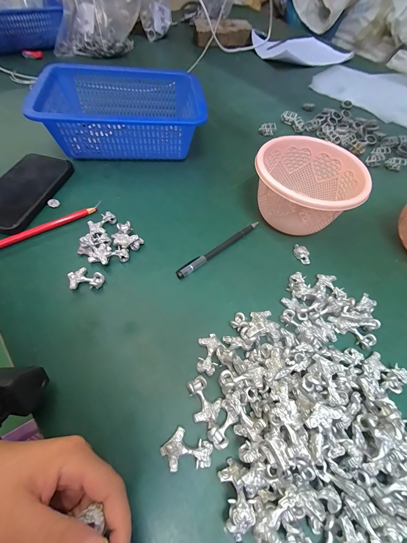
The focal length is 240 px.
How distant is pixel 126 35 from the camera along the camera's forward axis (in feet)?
2.144

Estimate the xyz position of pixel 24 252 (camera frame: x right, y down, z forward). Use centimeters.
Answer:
(-22.6, -2.4, 30.8)

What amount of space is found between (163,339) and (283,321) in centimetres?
13.9

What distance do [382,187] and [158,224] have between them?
0.416 m

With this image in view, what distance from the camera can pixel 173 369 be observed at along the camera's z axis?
0.826 feet

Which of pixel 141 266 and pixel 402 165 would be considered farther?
pixel 402 165

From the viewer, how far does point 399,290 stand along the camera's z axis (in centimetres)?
32.7

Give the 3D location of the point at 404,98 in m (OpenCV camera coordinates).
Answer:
(0.537, -0.462, 0.650)

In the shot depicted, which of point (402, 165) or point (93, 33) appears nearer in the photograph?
point (402, 165)

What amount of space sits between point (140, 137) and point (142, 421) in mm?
387

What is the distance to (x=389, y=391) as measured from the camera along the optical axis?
252mm

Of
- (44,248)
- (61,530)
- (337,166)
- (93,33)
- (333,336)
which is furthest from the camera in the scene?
(93,33)

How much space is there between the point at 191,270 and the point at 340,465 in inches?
9.32

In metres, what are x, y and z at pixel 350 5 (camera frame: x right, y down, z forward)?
(0.722, -1.302, 1.192)

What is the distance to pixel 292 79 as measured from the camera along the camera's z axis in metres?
0.665

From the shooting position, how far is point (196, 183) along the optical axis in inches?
16.22

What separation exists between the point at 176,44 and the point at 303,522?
3.816 ft

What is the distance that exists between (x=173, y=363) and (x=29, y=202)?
0.290 metres

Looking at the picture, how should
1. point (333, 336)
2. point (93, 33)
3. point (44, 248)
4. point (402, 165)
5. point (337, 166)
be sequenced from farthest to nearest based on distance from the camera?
point (93, 33), point (402, 165), point (337, 166), point (44, 248), point (333, 336)

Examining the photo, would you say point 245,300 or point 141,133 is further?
point 141,133

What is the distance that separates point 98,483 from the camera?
0.143 m

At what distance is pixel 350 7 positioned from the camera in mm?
1201

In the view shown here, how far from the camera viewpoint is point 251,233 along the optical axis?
364 millimetres
